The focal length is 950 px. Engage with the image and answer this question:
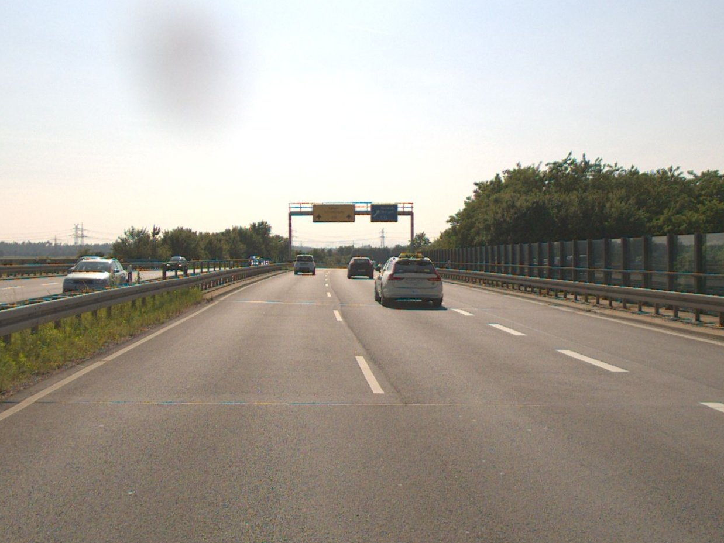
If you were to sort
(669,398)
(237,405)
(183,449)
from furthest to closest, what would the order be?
(669,398) > (237,405) > (183,449)

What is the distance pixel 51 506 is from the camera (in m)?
5.77

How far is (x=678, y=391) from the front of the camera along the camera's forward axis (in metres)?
11.2

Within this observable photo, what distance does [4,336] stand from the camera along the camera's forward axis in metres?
11.4

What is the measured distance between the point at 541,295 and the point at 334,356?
75.5 ft

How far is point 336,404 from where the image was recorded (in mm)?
9866

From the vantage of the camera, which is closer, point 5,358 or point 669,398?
point 669,398

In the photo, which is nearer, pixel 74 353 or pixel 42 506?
pixel 42 506

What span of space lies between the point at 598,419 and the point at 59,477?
5064 millimetres

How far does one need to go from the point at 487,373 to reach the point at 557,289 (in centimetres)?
2784

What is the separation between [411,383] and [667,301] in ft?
46.1

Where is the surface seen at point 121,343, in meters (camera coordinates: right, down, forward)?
(-4.08, 1.15, 16.03)

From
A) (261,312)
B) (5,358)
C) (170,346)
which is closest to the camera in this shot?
(5,358)

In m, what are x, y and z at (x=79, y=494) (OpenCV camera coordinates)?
(-1.80, 1.36, 6.05)

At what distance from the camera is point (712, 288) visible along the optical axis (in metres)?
23.9

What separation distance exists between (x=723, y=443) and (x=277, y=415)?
4009 millimetres

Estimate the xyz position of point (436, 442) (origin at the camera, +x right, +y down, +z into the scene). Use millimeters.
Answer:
(618, 1353, 7892)

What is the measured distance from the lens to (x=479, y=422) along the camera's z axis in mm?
8803

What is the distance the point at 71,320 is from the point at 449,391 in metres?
8.43

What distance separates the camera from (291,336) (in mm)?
17974

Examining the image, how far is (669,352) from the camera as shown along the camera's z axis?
16246 mm

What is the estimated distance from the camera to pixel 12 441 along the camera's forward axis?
7.66m
